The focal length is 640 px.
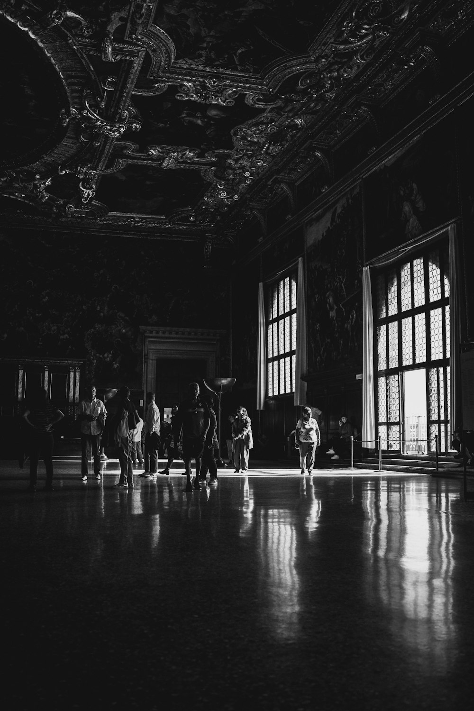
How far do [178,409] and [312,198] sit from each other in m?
11.5

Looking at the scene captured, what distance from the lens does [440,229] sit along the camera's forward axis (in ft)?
44.0

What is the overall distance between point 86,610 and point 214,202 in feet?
72.0

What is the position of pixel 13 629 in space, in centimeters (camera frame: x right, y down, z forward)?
(-102, 125, 290)

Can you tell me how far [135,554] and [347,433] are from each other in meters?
13.2

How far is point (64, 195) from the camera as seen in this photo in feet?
76.7

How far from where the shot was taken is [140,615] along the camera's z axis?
10.3 ft

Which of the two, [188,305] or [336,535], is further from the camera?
[188,305]

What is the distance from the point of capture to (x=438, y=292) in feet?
46.1

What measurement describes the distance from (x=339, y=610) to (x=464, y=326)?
10.3 m

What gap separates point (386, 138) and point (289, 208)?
6593 mm

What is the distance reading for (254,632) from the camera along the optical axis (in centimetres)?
287

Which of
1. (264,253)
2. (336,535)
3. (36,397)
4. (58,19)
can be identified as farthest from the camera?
(264,253)

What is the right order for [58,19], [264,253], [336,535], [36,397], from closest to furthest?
[336,535], [36,397], [58,19], [264,253]

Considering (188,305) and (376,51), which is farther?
(188,305)

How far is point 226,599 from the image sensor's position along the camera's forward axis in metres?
3.45

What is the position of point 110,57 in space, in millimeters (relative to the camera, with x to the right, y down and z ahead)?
(-2843, -6679, 14305)

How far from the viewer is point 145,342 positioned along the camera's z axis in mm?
26500

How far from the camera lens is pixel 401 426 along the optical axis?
15.5 metres

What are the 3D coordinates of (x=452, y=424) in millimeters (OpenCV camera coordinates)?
(4285, 1378, 12664)

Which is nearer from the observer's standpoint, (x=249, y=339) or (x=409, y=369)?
(x=409, y=369)

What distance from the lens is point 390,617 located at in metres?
3.10

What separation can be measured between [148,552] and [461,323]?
9.56 meters
